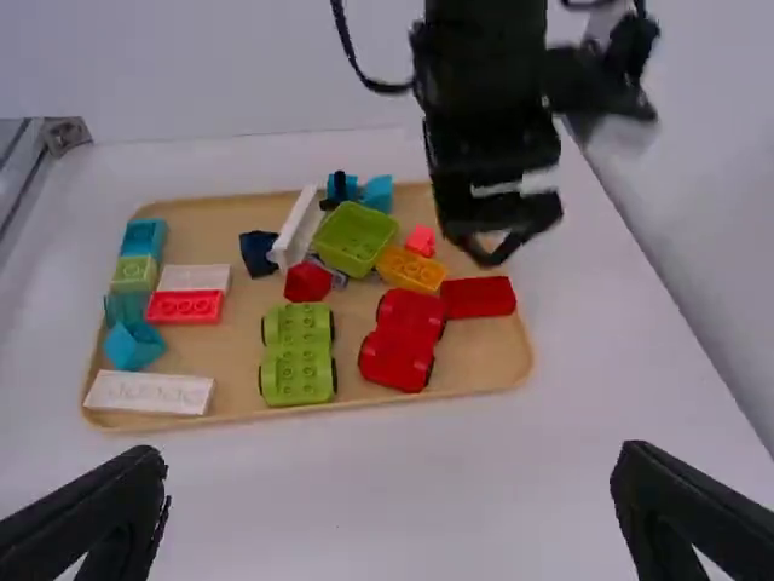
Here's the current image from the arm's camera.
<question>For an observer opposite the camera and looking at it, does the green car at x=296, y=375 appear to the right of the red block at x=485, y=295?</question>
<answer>yes</answer>
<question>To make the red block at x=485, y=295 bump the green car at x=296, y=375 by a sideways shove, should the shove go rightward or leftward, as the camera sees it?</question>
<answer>leftward</answer>
